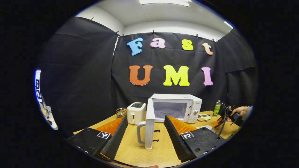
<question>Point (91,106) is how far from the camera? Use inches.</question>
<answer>It's about 27.4 inches away.</answer>
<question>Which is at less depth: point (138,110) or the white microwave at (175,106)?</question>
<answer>Going with point (138,110).</answer>
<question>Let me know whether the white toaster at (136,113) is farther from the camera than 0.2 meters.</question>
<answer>yes</answer>
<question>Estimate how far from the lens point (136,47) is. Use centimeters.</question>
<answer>I'd estimate 103.7 centimeters.</answer>
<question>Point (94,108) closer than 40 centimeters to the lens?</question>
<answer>no</answer>
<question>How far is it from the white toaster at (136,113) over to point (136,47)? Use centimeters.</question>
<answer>Roughly 105.8 centimeters in a straight line.</answer>
